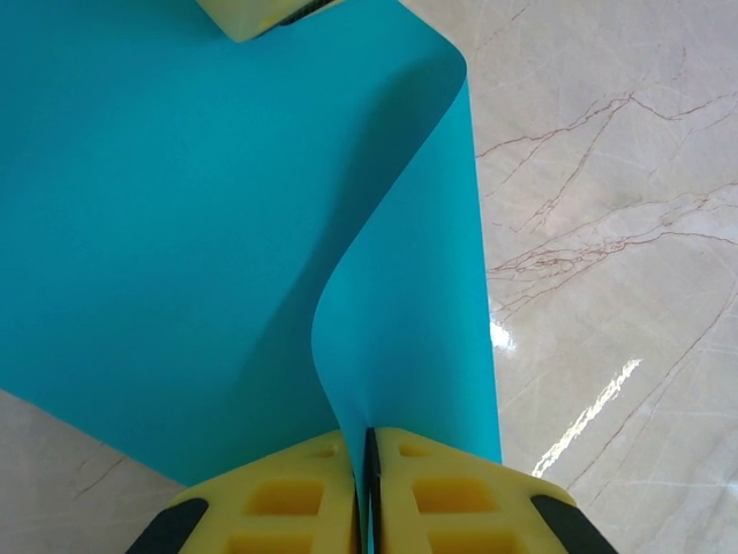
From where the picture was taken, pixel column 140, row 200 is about 8 centimetres away.
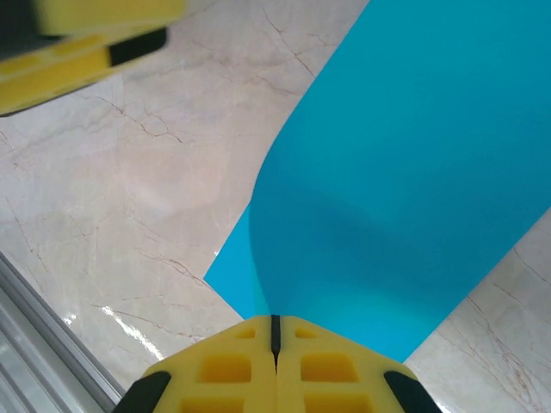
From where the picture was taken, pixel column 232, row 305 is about 17 centimetres away.
